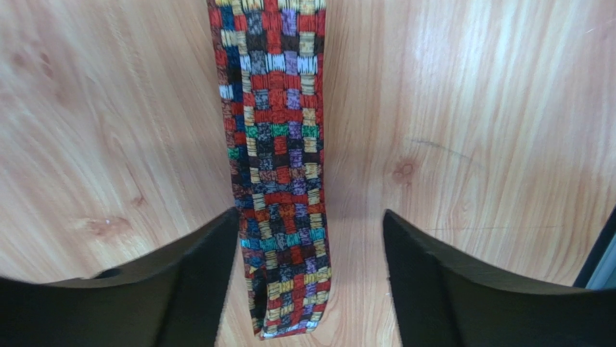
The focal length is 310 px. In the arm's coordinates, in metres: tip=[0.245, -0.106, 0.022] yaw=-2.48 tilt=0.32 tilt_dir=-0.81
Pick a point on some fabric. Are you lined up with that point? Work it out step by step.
Fabric: pixel (268, 32)
Where the gripper would land: (310, 216)
Offset right in the picture ≈ -0.014 m
Offset up in the picture ≈ 0.081 m
Picture right, in the arm's axes = (cos(yaw), sin(yaw)) = (cos(-2.48), sin(-2.48)) = (-0.789, -0.614)
Picture up, in the arm's axes = (-sin(yaw), cos(yaw)) = (0.614, -0.789)
Move = offset right × picture right + offset up × picture up = -0.014 × (-0.789, -0.614) + 0.081 × (0.614, -0.789) = (0.061, -0.055) m
New position = tip + move = (0.245, -0.106) + (0.061, -0.055) = (0.306, -0.161) m
Distance to move = √(0.061² + (-0.055)²) = 0.082 m
Lined up (within 0.02 m)? 0.082 ≥ 0.02, so no
